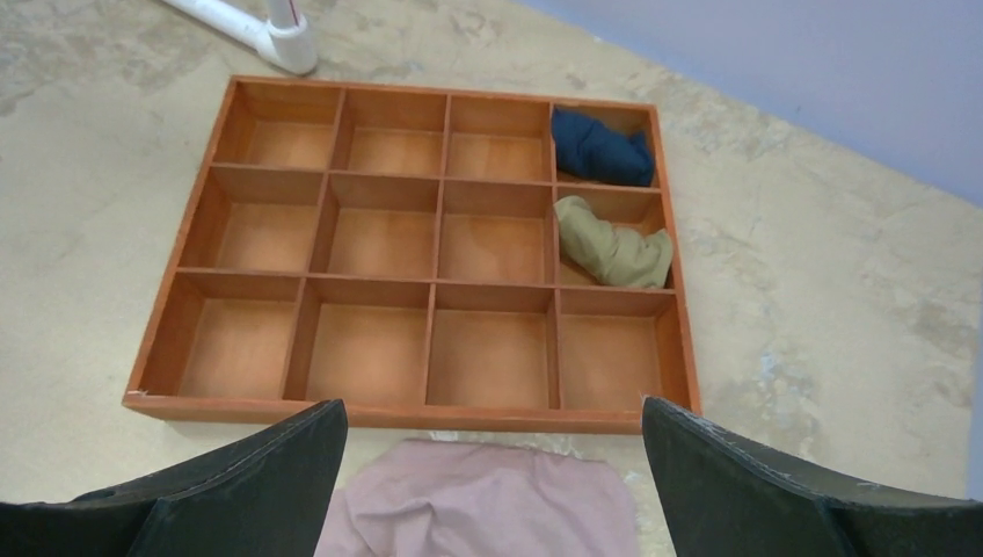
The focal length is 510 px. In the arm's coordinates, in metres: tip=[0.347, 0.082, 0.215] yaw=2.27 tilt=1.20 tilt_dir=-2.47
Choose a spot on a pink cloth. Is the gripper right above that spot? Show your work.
Pink cloth: at (459, 499)
Spot straight below the gripper: (472, 475)
Offset right in the image ≈ -0.007 m
Offset up in the image ≈ -0.014 m
Image right, in the arm's axes = (cos(yaw), sin(yaw)) = (cos(2.27), sin(2.27)) = (-0.644, 0.765)
Image up, in the arm's axes = (-sin(yaw), cos(yaw)) = (-0.765, -0.644)
Move = offset right · image right + offset up · image up = -0.007 · (-0.644, 0.765) + (-0.014) · (-0.765, -0.644) = (0.015, 0.004) m
New position = tip + move = (0.347, 0.082) + (0.015, 0.004) = (0.362, 0.086) m
Distance to move = √(0.015² + 0.004²) = 0.016 m
Lined up (within 0.02 m)? 0.016 < 0.02, so yes
